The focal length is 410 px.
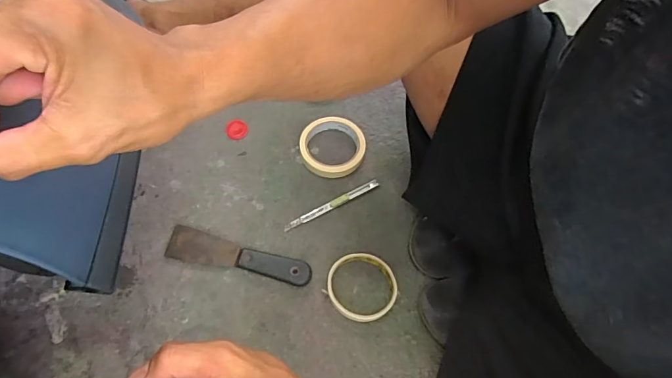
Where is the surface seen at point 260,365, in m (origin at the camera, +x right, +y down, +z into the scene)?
(-0.048, 0.109, 0.249)

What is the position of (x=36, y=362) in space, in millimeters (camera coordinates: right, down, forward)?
(-372, 216, 461)

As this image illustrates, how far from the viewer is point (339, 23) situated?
0.867ft

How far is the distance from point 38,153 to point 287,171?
1.434 feet

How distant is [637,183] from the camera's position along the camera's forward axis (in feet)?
0.92

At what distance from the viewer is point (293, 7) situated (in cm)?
25.7

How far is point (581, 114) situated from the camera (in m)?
0.31

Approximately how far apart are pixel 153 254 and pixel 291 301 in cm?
20.1

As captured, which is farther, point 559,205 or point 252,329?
point 252,329

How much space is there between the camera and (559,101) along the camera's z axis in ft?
1.09

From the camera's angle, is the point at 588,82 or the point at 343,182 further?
the point at 343,182

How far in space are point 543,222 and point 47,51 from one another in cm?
35.4

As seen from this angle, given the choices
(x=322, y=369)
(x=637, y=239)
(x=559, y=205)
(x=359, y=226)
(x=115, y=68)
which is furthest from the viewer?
(x=359, y=226)

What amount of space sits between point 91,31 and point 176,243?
1.363 ft

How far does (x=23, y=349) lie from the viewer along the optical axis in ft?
1.53

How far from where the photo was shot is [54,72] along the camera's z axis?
0.16 metres

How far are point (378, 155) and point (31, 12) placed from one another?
0.51m

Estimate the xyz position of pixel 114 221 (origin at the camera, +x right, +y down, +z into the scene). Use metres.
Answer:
(-0.203, 0.030, 0.350)

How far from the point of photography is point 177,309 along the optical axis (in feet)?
1.65

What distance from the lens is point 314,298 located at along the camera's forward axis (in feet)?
1.71

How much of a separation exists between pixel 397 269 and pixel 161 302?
0.31 meters

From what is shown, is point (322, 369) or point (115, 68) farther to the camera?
point (322, 369)

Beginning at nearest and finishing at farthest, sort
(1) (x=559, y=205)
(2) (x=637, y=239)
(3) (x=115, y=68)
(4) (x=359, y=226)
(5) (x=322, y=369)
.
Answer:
(3) (x=115, y=68)
(2) (x=637, y=239)
(1) (x=559, y=205)
(5) (x=322, y=369)
(4) (x=359, y=226)
